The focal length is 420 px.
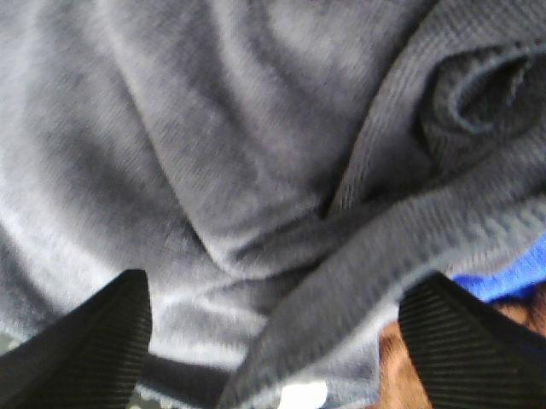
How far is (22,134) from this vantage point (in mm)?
142

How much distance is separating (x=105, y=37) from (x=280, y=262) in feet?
0.282

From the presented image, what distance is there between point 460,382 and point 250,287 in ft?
0.257

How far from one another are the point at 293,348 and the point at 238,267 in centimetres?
3.3

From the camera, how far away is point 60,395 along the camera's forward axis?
0.235 ft

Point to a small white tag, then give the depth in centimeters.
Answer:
[303,394], 15.6 centimeters

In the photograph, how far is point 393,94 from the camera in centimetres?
10.5

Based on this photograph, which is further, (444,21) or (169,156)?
(169,156)

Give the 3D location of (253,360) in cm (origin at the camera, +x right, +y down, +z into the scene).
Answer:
(-0.5, 5.4, 13.2)

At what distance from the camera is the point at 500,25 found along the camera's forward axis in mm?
87

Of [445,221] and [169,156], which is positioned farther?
[169,156]

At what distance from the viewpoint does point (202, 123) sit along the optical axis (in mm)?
123

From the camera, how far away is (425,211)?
107 millimetres

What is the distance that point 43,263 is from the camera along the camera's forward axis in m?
0.171

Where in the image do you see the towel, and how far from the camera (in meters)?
(214, 128), 0.124 meters

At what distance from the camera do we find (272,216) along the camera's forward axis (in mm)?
137

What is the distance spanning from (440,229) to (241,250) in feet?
0.216

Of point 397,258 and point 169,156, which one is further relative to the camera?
point 169,156

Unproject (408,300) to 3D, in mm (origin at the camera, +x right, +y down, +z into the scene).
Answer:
(37, 31, 114)
